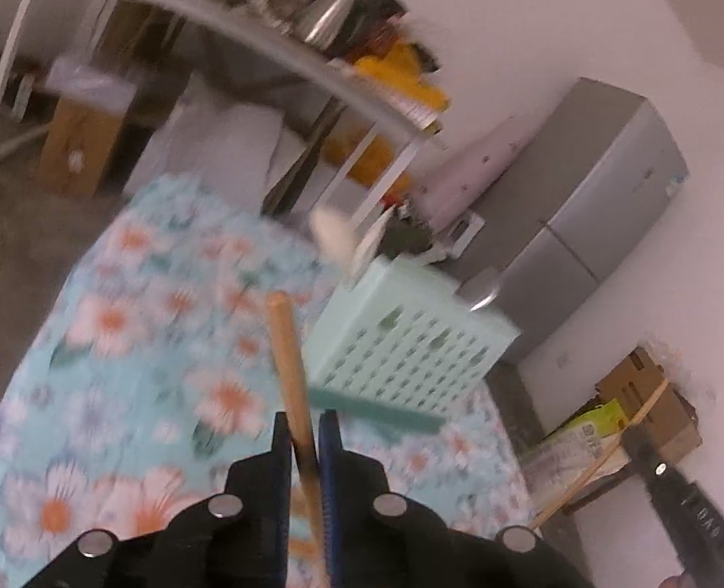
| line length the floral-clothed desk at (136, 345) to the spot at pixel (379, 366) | 0.198 m. |
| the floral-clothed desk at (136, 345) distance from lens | 0.258 m. |
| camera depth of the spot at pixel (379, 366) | 0.353 m. |
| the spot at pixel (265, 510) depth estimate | 0.075 m. |
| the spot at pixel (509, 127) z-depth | 2.127 m. |
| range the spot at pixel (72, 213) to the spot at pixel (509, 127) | 2.153 m. |
